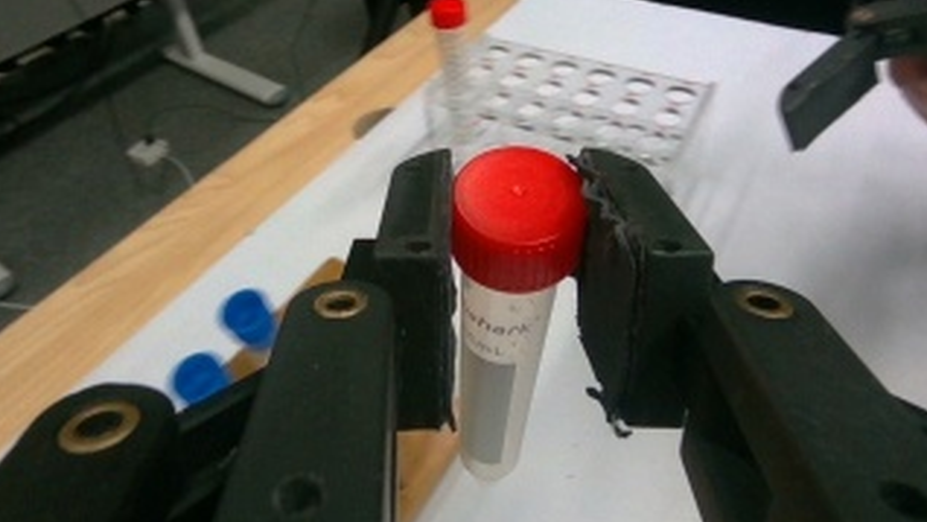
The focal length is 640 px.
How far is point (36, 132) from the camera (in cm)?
163.9
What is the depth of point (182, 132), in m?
1.574
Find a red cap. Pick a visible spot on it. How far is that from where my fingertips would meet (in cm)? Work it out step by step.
Where the fingertips would meet: at (508, 226), depth ≈ 11.4 cm
Red cap: at (520, 211), depth ≈ 8.4 cm
Ahead = object depth - fingertip depth = 8.4 - 11.4 = -3.0 cm
Right of the fingertips ≈ -0.1 cm
Down from the fingertips ≈ -0.4 cm
Straight-line distance = √(ahead² + right² + down²) = √((-3.0)² + (-0.1)² + (-0.4)²) = 3.0 cm
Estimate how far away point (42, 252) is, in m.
1.306
